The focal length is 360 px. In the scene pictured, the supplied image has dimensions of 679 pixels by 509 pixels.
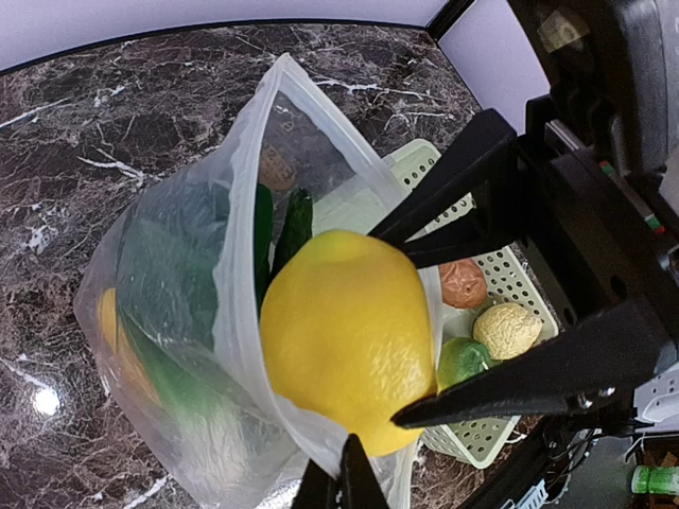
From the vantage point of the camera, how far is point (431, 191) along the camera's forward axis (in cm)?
12.1

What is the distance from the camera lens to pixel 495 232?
0.146 m

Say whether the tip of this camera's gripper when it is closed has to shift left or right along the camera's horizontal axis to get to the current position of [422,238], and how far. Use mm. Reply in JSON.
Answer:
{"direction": "right", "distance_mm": 36}

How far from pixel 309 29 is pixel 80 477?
637mm

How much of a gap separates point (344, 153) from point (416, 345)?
0.090m

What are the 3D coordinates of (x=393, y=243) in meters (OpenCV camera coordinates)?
(0.023, -0.005, 0.132)

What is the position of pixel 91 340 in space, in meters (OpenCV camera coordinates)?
(-0.206, 0.073, 0.263)

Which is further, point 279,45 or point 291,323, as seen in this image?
point 279,45

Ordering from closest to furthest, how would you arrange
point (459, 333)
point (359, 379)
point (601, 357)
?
point (601, 357) → point (359, 379) → point (459, 333)

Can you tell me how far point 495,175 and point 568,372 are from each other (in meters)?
0.074

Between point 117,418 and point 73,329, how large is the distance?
0.087 metres

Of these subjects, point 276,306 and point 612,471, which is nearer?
point 276,306

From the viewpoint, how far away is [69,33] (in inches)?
12.76

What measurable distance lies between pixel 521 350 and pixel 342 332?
1.182 ft

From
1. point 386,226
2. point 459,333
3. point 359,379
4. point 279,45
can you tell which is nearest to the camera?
point 359,379

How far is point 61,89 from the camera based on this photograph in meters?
0.313

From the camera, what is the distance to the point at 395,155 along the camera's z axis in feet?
1.162

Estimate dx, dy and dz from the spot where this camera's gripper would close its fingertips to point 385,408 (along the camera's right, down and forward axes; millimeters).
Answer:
(13, -11, 4)

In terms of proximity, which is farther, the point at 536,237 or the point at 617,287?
the point at 536,237

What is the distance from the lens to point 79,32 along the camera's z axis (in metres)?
0.332

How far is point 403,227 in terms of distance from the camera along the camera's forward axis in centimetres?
12.8

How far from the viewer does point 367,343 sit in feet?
0.311

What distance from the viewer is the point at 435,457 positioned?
35.9cm

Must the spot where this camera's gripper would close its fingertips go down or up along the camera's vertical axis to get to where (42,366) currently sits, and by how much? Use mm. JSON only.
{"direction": "down", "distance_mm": 43}

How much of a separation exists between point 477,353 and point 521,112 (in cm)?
49.0

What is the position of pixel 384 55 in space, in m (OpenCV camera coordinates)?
(0.091, -0.334, 0.541)

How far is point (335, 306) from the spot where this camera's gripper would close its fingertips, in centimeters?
4.1
